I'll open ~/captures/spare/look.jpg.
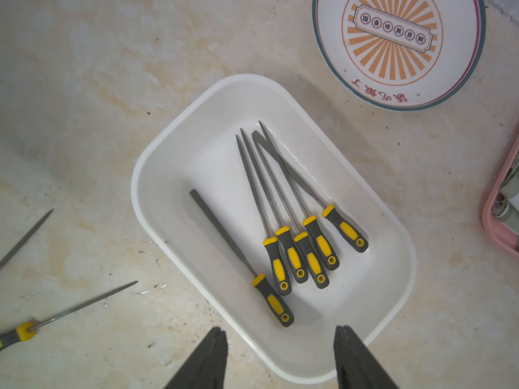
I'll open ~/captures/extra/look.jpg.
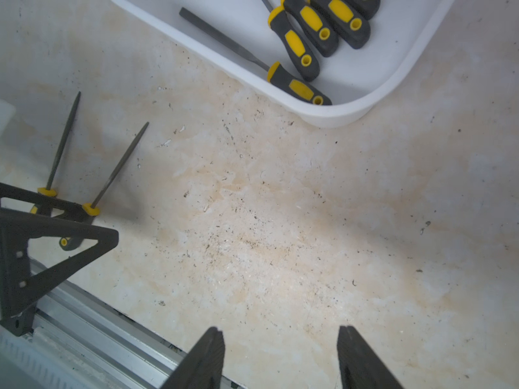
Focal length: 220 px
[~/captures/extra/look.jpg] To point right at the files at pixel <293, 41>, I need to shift 0.7cm to the right and 11.7cm up.
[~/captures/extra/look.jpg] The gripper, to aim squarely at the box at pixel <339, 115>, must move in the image up.
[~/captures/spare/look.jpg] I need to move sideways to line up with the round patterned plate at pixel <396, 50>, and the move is 13.1cm to the right.
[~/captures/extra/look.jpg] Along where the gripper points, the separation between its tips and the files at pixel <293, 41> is 14.9cm.
